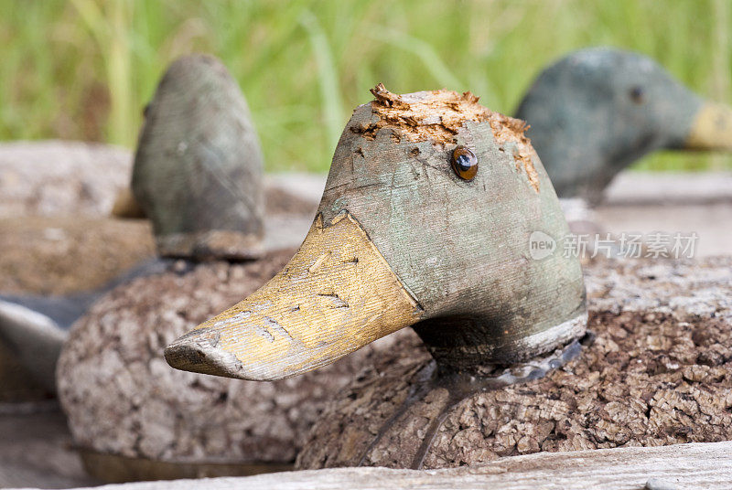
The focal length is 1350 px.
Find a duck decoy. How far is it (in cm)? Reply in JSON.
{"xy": [170, 302], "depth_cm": 77.0}
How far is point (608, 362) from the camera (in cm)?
62.6
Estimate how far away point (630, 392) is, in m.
0.602
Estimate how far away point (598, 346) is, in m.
0.637
